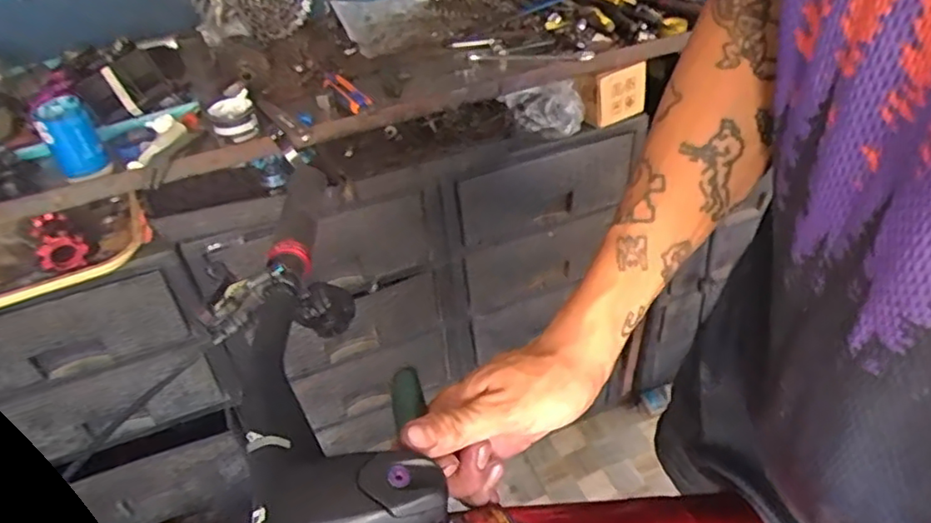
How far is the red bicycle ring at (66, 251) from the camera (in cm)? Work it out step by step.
Edge pixels: (35, 252), (89, 252)
Real size ~ 6.5 cm
Size in the image = 89 - 35 = 54 px
Focal length ~ 630 px
Distance from the camera = focal length * real size / size in the image = 630 * 6.5 / 54 = 75.8 cm
